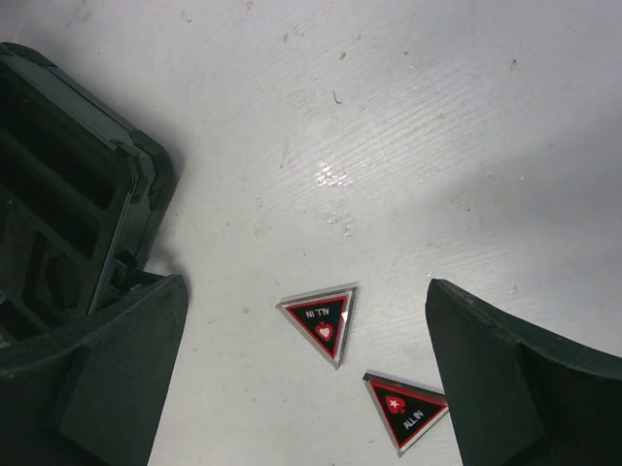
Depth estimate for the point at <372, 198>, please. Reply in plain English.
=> Along the camera's viewing axis, the point at <372, 198> is 299 millimetres out.
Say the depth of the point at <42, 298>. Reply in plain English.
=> The estimated depth of the point at <42, 298> from the camera is 412 millimetres.
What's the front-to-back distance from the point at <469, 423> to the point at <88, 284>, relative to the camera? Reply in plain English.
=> Along the optical axis, the point at <88, 284> lies beyond the point at <469, 423> by 257 millimetres.
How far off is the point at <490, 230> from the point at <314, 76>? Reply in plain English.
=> The distance separating the point at <314, 76> and the point at <490, 230> is roughly 159 millimetres.
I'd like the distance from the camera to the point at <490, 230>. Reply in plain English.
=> Along the camera's viewing axis, the point at <490, 230> is 271 millimetres out.
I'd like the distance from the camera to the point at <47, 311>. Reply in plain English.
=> The depth of the point at <47, 311> is 414 millimetres.
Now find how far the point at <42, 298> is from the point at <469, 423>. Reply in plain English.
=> distance from the point at <469, 423> to the point at <42, 298> is roughly 431 millimetres
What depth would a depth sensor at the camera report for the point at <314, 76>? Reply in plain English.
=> The point at <314, 76> has a depth from the camera of 297 millimetres.
